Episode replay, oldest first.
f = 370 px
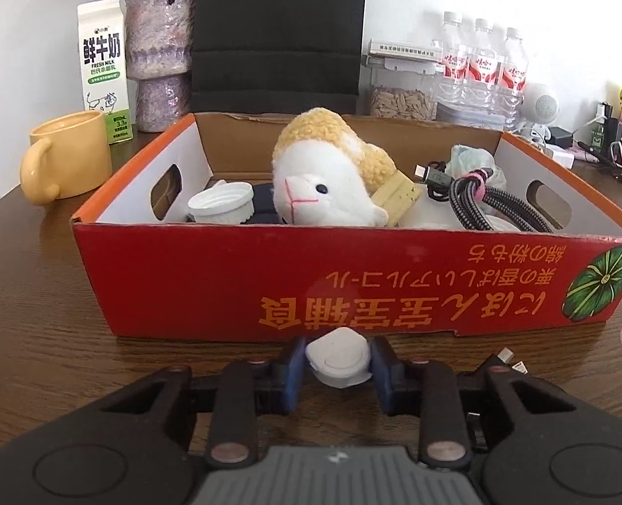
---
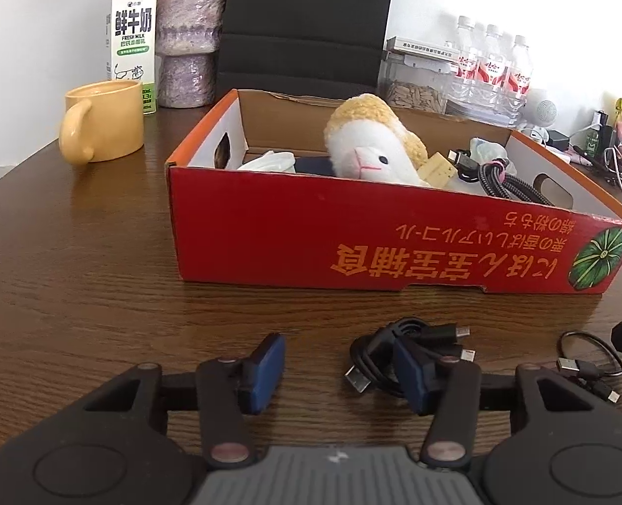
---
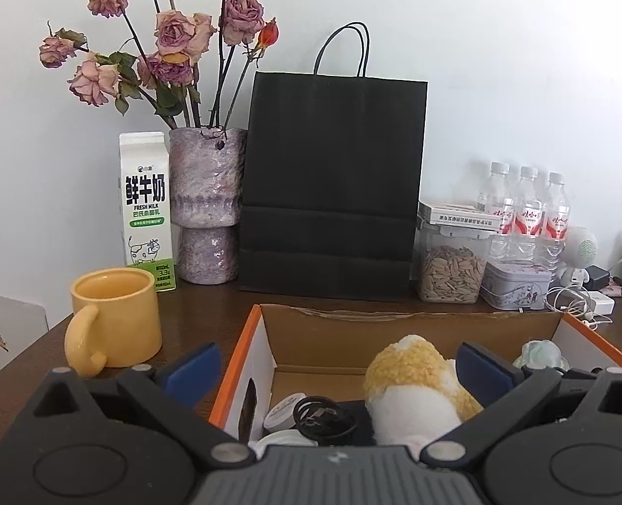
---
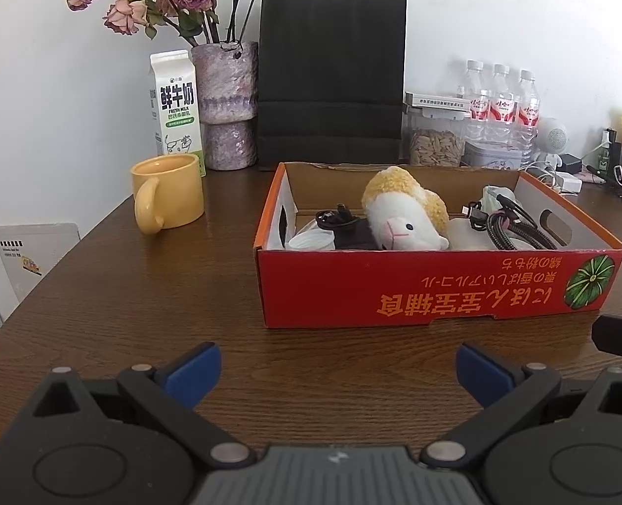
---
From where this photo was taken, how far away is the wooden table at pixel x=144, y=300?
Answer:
32.3 cm
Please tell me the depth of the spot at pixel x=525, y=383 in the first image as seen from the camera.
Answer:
7.9 cm
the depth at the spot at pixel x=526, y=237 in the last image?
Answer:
32.9 cm
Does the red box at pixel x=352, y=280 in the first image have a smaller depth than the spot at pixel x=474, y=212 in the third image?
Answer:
yes
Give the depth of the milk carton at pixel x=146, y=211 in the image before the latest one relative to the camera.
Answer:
48.5 cm
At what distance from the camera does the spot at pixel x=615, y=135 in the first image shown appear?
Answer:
55.5 cm
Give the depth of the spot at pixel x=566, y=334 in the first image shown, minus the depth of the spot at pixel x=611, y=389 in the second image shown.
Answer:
4.7 cm
